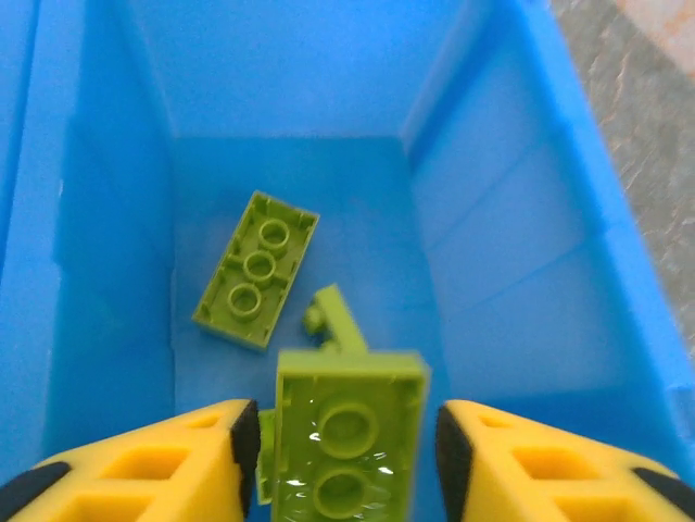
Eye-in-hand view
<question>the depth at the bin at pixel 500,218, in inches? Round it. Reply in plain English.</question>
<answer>The depth of the bin at pixel 500,218 is 6 in.</answer>
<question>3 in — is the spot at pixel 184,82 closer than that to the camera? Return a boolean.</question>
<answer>false</answer>
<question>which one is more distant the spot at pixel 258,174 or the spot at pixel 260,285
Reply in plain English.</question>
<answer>Of the spot at pixel 258,174 and the spot at pixel 260,285, the one farther from the camera is the spot at pixel 258,174.</answer>
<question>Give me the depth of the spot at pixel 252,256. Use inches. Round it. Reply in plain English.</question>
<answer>From where the picture was taken, the spot at pixel 252,256 is about 7 in away.</answer>
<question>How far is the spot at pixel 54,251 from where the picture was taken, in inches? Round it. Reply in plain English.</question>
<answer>From the viewpoint of this photo, the spot at pixel 54,251 is 3 in away.</answer>
